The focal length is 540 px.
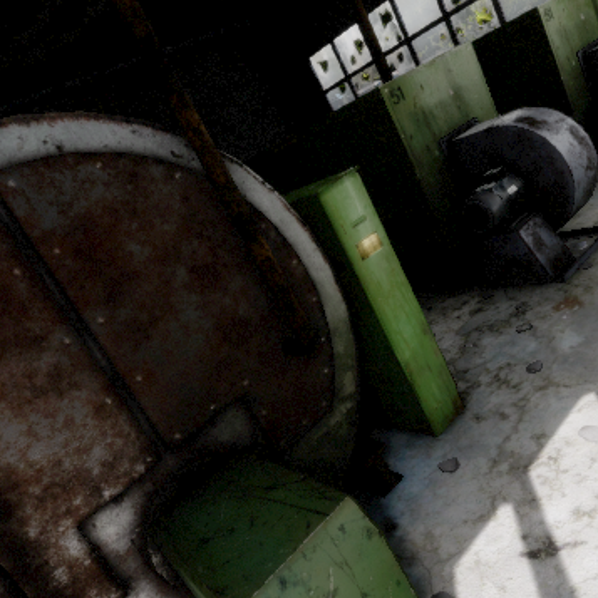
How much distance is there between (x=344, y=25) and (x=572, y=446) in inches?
567

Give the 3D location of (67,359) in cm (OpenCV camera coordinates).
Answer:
(-134, 35, 316)

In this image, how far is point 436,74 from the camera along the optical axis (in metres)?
7.17

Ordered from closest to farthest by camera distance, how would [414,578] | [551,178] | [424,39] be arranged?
[414,578], [551,178], [424,39]

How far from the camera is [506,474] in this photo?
158 inches

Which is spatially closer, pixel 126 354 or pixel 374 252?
pixel 126 354

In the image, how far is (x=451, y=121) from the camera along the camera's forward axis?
730cm

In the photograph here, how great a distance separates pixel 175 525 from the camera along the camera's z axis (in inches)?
120

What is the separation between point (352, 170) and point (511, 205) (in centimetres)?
300

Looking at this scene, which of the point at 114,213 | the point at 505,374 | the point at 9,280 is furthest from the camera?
the point at 505,374

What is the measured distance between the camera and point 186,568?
8.70 feet

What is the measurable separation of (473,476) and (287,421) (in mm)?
1553

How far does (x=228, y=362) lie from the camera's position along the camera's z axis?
146 inches

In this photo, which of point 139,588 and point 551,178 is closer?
point 139,588

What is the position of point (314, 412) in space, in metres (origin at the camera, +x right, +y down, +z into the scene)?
(0.12, 0.86, 4.05)

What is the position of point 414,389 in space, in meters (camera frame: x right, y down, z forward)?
(1.02, 0.80, 4.70)

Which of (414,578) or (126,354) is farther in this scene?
(414,578)

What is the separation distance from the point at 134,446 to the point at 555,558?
266 cm

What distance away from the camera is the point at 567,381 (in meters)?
4.65

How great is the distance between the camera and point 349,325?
4313mm

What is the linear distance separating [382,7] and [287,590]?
29.6 metres

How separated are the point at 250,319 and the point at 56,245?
133 cm

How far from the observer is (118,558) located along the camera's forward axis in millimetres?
3305
